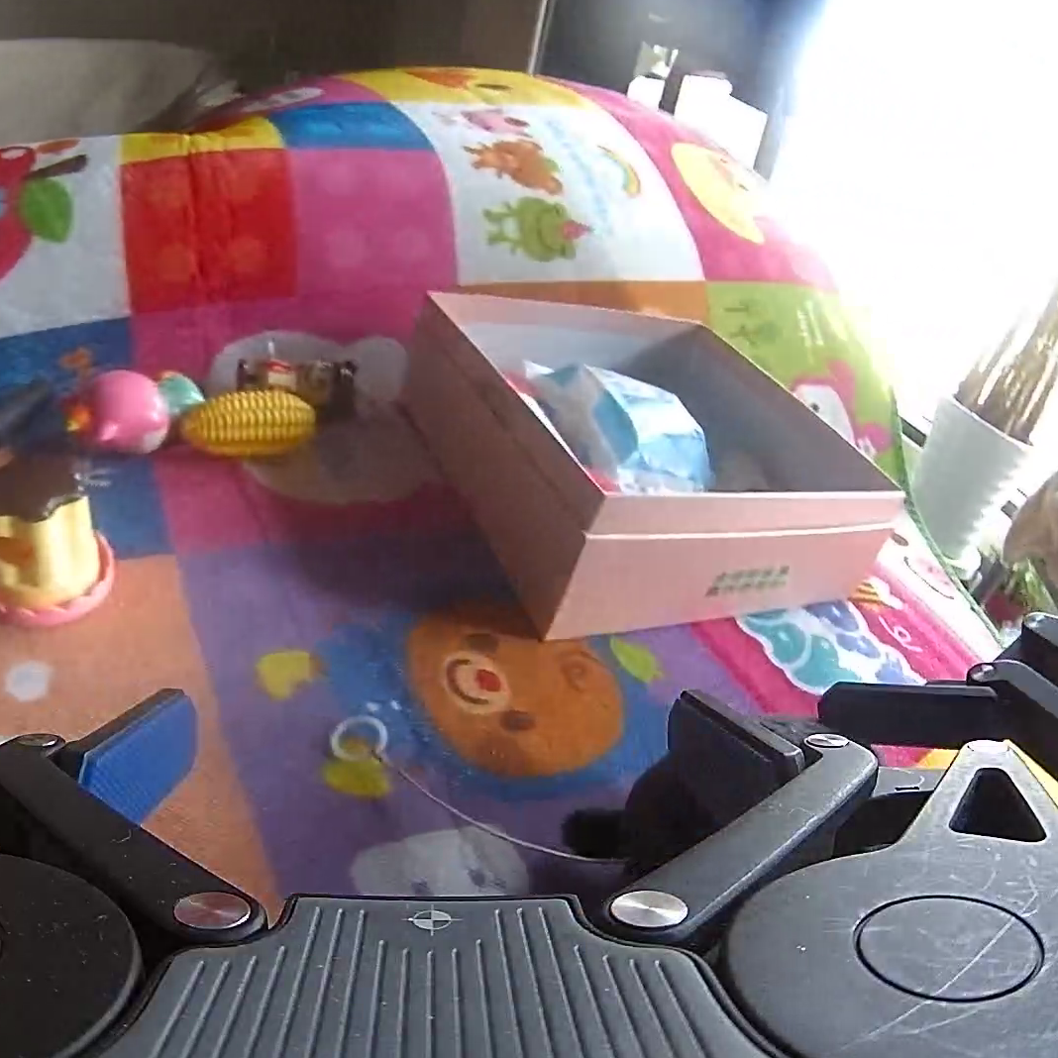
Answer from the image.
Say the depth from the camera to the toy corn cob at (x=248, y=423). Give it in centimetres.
~33.1 centimetres
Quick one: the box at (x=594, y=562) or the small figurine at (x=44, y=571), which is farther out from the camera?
The box
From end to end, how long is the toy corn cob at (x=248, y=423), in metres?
~0.064 metres
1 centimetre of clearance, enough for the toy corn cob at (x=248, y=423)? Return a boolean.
False
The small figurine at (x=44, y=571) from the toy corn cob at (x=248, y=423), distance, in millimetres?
~130 millimetres
